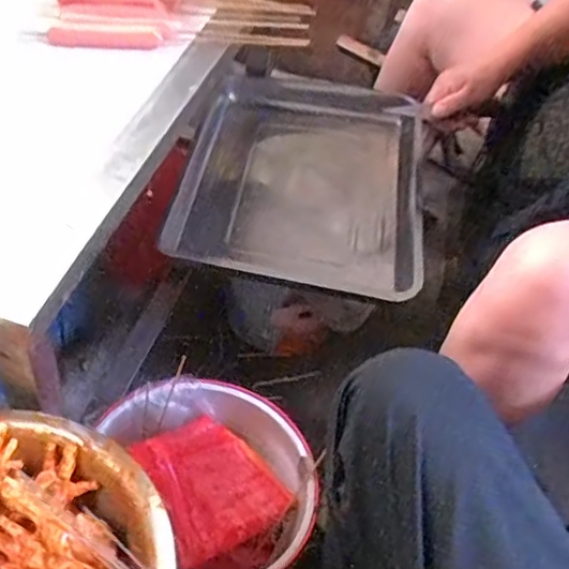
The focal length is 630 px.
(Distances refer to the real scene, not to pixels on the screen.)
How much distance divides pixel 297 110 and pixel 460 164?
1.745ft

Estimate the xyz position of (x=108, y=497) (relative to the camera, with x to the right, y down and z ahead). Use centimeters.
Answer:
(-14.7, 17.9, 49.2)

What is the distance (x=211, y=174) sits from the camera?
36.87 inches

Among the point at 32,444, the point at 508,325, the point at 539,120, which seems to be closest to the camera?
the point at 32,444

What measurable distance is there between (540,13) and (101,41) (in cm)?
66.4

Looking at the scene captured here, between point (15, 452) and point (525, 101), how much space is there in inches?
31.43

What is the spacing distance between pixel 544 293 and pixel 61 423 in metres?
0.441

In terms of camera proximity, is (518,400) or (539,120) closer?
(518,400)

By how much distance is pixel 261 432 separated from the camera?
0.689 meters

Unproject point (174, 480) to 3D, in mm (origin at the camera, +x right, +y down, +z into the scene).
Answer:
(-110, 196, 596)

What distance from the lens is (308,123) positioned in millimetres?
1071

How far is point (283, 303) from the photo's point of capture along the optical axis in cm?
98.2

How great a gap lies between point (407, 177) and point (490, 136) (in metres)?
0.202

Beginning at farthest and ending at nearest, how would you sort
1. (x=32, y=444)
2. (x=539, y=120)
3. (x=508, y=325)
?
1. (x=539, y=120)
2. (x=508, y=325)
3. (x=32, y=444)

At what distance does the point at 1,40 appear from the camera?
630 millimetres

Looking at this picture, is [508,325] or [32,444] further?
[508,325]

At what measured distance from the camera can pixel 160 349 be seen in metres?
1.020

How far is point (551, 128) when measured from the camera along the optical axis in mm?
877

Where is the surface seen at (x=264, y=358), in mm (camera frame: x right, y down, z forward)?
(-39, 129, 1046)

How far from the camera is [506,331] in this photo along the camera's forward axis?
0.621m

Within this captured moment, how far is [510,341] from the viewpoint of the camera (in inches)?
24.50

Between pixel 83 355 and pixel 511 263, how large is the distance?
2.123 feet
